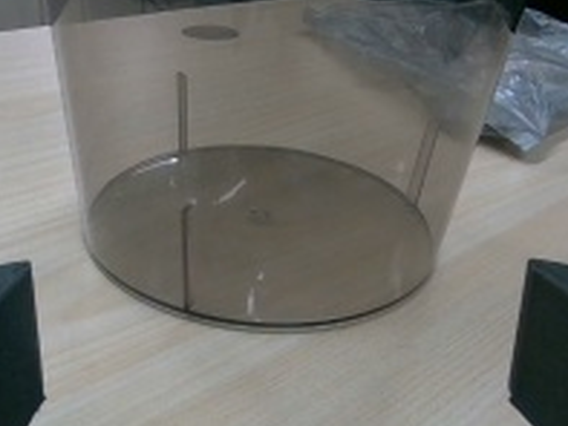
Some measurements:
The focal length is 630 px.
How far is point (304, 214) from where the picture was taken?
approx. 7.2in
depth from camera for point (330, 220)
approx. 7.4in
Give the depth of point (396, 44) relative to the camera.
approx. 6.6in
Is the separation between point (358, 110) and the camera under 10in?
yes
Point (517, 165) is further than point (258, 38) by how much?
approx. 7.1in
